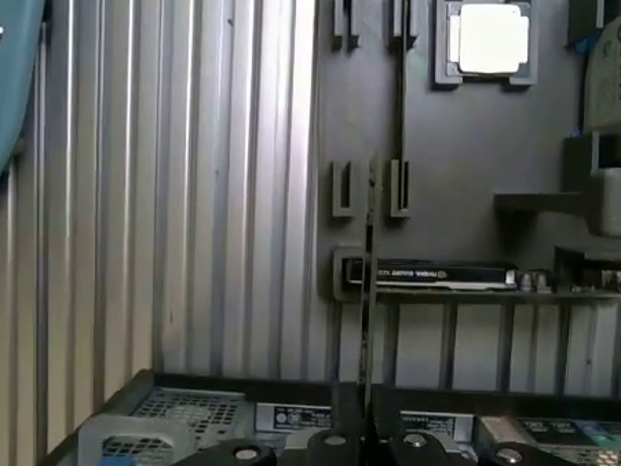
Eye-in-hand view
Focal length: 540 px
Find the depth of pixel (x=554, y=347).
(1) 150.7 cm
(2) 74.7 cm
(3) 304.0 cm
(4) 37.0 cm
4
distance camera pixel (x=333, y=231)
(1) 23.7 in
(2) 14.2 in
2
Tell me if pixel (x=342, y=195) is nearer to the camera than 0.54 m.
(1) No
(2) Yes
2
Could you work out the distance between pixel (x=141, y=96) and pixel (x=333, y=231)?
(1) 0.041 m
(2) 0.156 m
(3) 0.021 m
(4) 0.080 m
2
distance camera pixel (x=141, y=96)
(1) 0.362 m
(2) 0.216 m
1
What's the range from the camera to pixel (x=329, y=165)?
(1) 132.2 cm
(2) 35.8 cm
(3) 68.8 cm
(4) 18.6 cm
2
